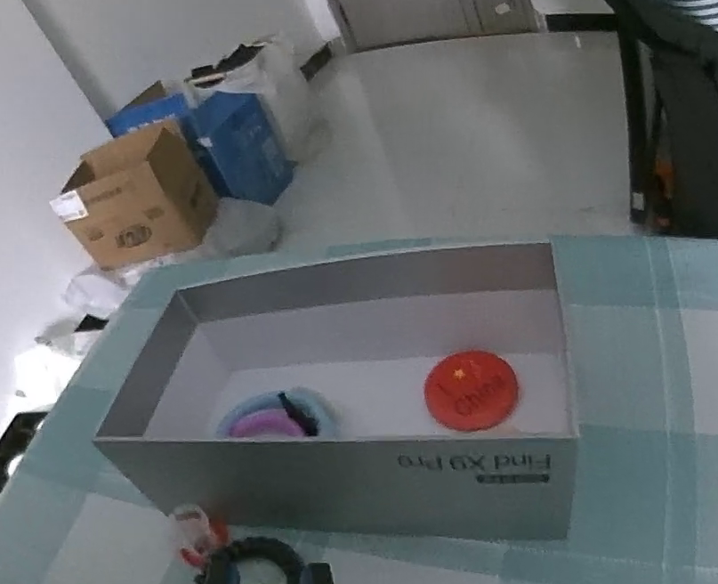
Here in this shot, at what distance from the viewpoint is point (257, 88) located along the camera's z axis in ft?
4.509

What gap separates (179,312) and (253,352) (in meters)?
0.045

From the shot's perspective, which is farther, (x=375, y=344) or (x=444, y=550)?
(x=375, y=344)

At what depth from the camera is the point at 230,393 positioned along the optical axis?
0.283m

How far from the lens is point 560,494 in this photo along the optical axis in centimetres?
15.8

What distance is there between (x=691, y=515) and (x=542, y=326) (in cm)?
10.4

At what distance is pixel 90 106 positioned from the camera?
116.6 centimetres

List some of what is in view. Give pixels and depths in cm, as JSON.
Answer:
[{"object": "red round badge", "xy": [471, 394], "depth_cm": 23.5}]

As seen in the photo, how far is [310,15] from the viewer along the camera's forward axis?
225.9 cm

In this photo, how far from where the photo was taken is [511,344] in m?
0.247

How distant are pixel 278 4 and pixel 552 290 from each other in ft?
7.204

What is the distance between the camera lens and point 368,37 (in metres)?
2.341

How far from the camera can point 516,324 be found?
240 millimetres

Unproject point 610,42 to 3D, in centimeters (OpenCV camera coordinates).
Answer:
(98.9, -102.4, 183.2)

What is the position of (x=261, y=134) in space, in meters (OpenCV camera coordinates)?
(-0.232, -0.409, 1.352)

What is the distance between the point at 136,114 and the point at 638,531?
1.292 m

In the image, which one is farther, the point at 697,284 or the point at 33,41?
the point at 33,41

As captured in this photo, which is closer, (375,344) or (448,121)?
(375,344)
